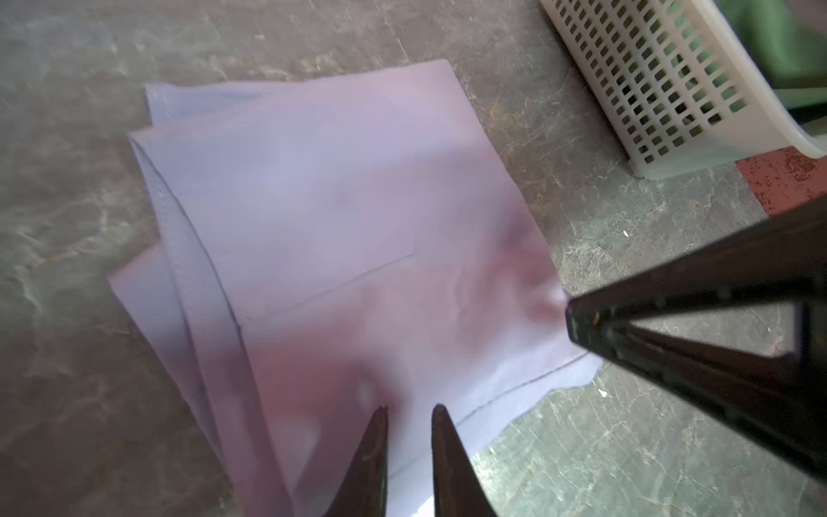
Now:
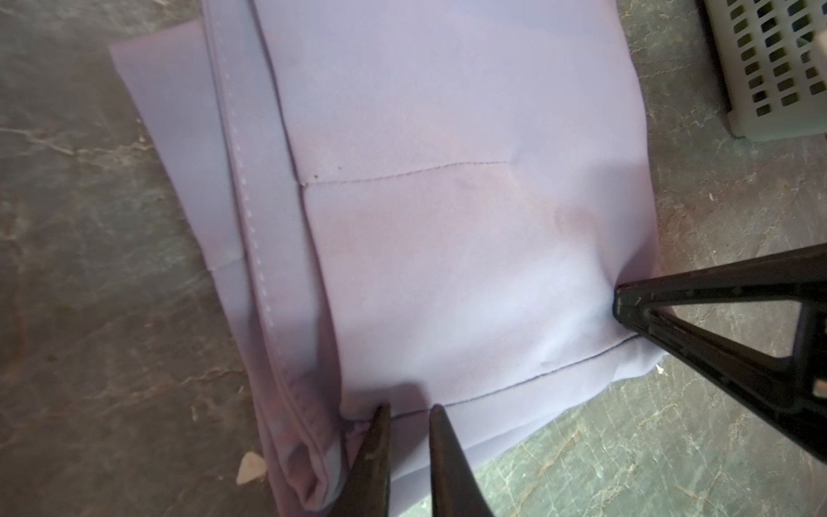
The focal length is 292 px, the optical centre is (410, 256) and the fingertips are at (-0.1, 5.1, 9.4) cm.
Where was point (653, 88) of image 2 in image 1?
[555, 161]
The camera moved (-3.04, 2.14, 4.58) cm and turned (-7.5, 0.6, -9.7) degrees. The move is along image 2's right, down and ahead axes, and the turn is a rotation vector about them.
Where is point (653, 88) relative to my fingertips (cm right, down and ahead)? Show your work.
In image 1: (555, 161)
Lens distortion: small
Without the rotation = (555, 161) rotated by (7.5, -0.6, 9.7) degrees = (576, 145)
Shift in x = 576 - 653 = -77 px
Pixels from centre = 576 - 410 = 166 px
Depth = (focal length * move right - pixels from centre * move ahead) / shift = (292 * (-3.04) - 166 * 4.58) / (-77) = (-887.68 - 760.28) / (-77) = -1647.96 / (-77) = 21.4 cm
Right of the camera ~ 17.9 cm
Down from the camera ~ -11.5 cm
Offset = (right, down, depth) - fingertips = (17.9, -11.5, 21.4) - (-0.1, 5.1, 9.4) = (18.0, -16.6, 12.0) cm
If I closed now, would that point be between the fingertips? no
